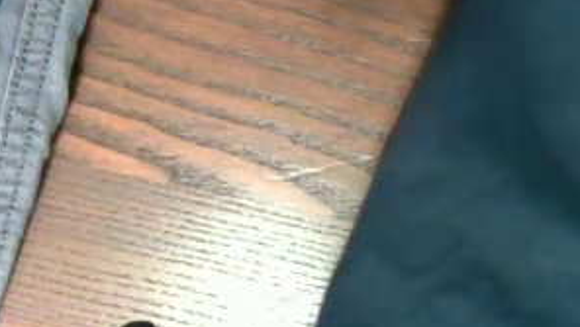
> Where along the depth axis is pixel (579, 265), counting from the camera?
About 22.8 cm from the camera.
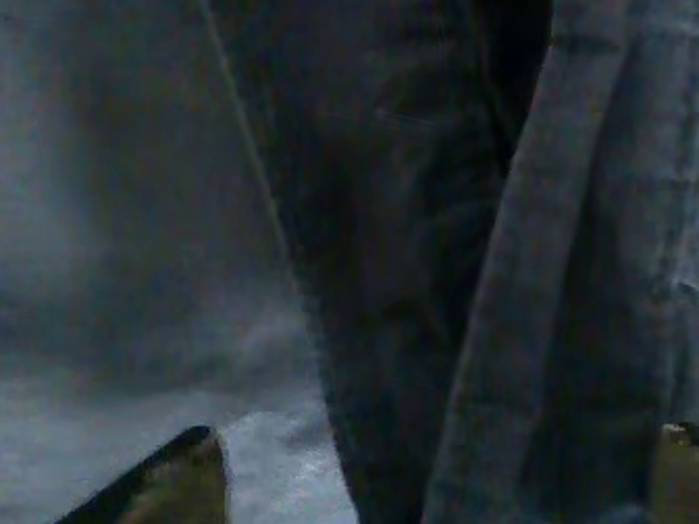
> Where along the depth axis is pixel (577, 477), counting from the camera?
About 10.3 cm from the camera.
